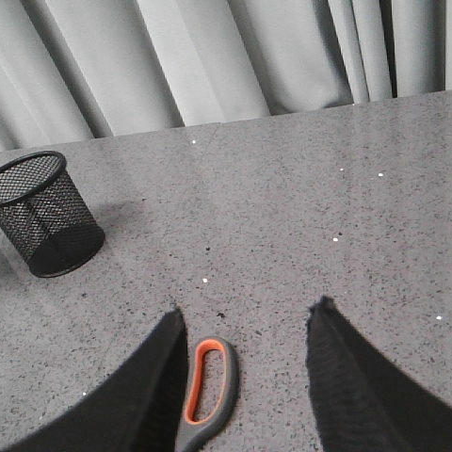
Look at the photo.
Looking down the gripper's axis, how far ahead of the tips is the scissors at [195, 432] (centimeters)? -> 12.3 cm
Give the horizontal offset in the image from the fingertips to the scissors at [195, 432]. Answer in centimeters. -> Left 3.3 cm
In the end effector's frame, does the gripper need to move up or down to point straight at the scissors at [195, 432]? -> Down
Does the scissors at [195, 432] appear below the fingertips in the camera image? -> Yes
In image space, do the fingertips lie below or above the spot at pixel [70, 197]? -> Below
